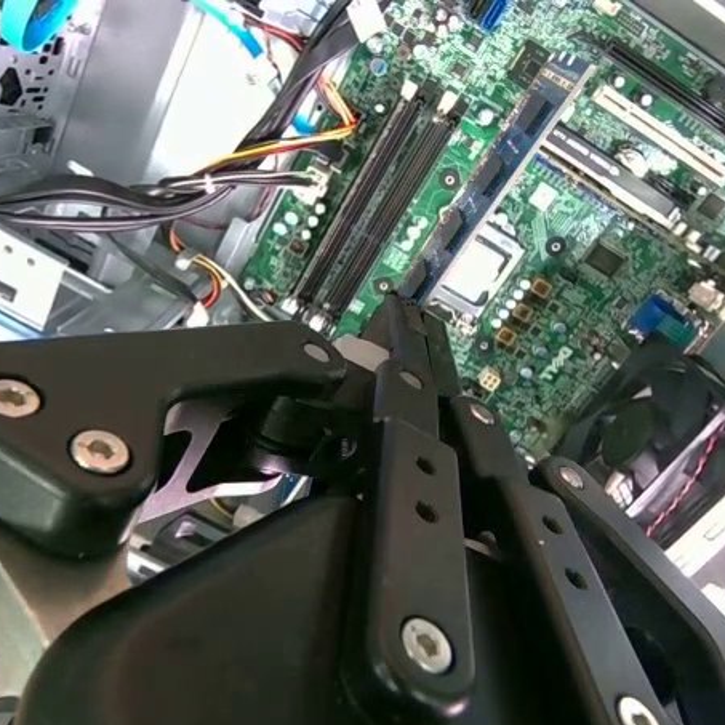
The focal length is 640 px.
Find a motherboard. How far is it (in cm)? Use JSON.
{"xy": [600, 183], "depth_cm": 29.3}
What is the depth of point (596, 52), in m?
0.330
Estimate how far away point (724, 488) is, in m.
0.265
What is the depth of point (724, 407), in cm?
26.0
